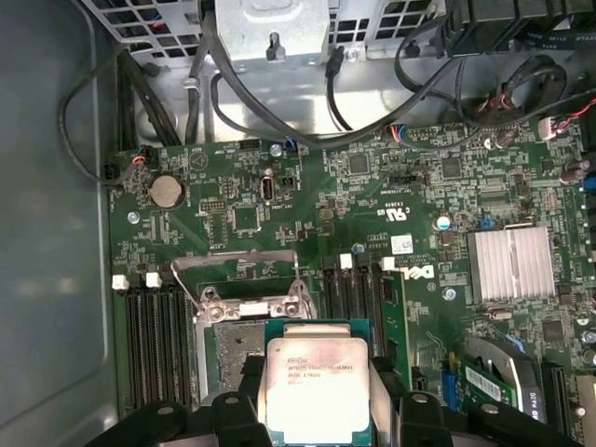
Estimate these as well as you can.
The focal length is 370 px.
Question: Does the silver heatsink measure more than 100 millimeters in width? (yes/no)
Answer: No

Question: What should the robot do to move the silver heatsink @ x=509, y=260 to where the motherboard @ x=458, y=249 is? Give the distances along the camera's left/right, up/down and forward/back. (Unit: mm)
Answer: left by 25; up by 6; forward by 12

